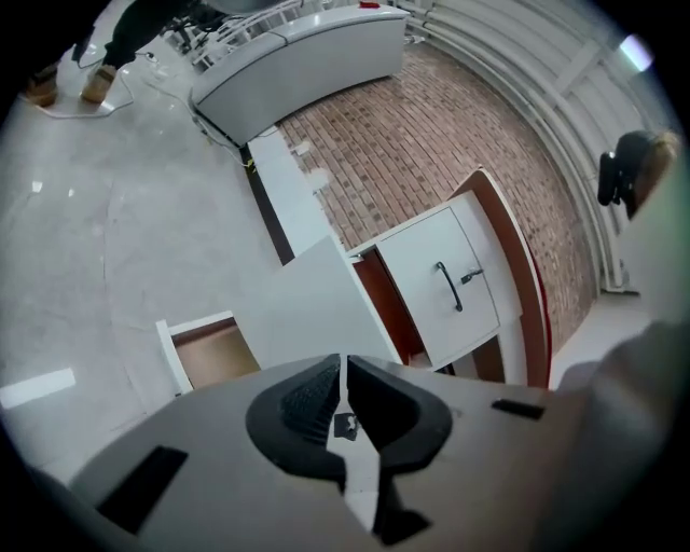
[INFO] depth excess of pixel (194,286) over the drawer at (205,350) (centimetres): 10.0
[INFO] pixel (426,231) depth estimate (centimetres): 31.0
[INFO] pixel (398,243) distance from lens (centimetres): 32.0
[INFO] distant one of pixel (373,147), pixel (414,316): pixel (373,147)
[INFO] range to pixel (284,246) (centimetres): 89.4
